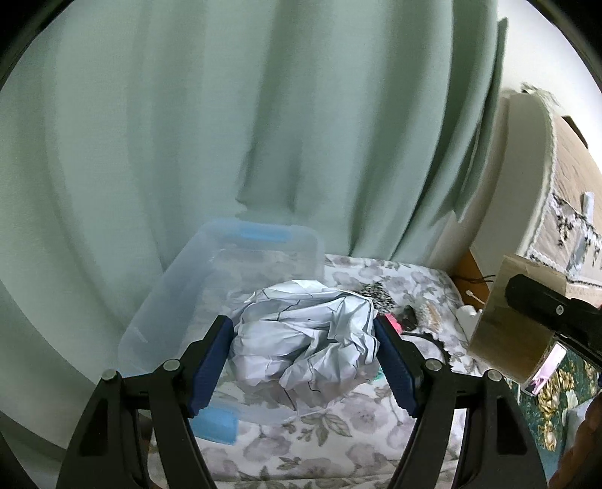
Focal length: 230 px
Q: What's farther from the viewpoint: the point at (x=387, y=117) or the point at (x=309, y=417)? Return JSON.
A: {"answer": "point at (x=387, y=117)"}
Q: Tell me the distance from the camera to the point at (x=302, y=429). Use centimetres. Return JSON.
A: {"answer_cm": 27.3}
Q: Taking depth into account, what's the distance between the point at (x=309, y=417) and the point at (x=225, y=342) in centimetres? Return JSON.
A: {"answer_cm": 27.8}
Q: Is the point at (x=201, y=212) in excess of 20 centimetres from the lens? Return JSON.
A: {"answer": true}
